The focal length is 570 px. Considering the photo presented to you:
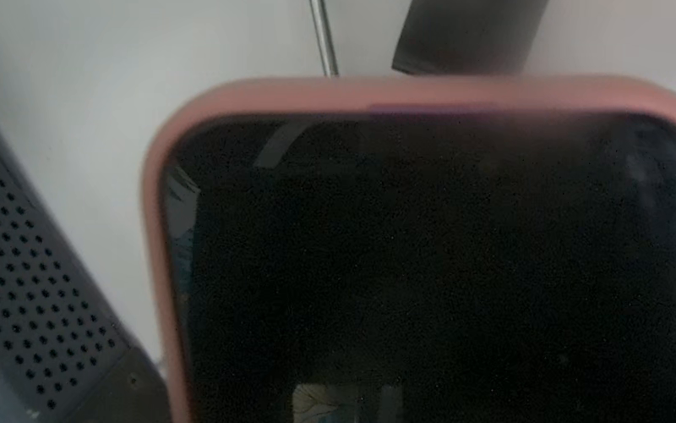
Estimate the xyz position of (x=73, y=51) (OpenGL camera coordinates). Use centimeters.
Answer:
(-8.6, 5.1, -20.0)

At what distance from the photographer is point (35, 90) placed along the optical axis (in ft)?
0.677

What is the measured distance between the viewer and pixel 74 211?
0.708ft

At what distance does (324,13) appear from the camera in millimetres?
179

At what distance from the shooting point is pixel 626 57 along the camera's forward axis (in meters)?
0.162

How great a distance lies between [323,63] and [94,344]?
4.45 inches

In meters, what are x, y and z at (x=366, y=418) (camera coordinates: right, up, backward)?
(0.005, -0.027, -0.087)

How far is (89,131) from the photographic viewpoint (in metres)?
0.207

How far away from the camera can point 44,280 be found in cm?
20.3

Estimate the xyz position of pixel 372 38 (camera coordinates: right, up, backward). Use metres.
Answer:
(0.011, 0.052, -0.178)

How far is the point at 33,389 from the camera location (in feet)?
0.604

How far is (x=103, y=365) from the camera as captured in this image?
0.686 ft

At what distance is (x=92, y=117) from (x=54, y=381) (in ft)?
0.250

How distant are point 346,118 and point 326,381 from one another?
36 millimetres

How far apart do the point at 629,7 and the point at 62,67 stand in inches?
7.34

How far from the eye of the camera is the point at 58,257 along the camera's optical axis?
21.1 centimetres
